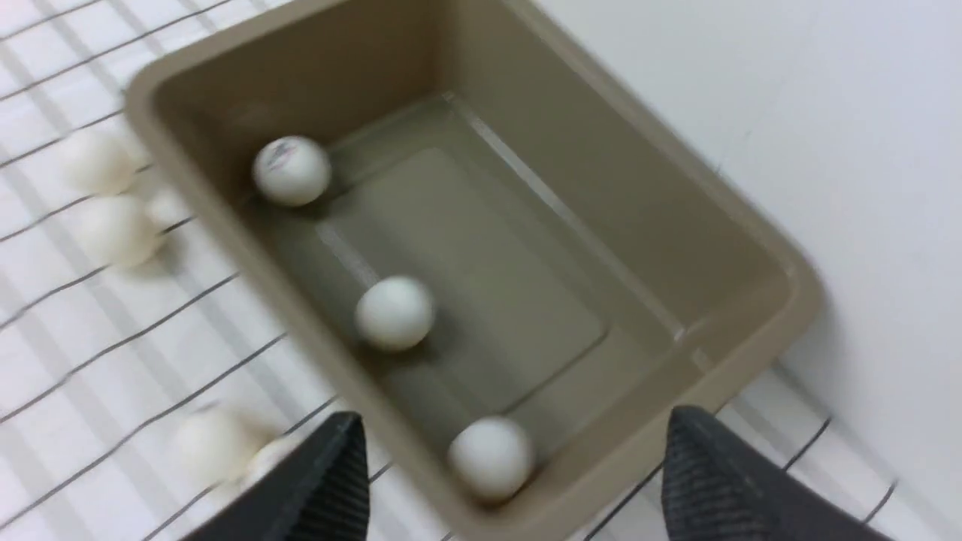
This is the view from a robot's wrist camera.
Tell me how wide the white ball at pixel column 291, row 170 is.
The span of the white ball at pixel column 291, row 170 from edge to edge is 4.3cm.
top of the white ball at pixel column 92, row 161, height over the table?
The top of the white ball at pixel column 92, row 161 is 3.6cm above the table.
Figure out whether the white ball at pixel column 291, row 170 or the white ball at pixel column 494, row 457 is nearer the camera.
From the camera's viewpoint, the closer of the white ball at pixel column 494, row 457 and the white ball at pixel column 291, row 170 is the white ball at pixel column 494, row 457.
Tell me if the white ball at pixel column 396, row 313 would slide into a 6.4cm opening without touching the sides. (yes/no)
yes
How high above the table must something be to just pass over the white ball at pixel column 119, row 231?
The top of the white ball at pixel column 119, row 231 is 3.7cm above the table.
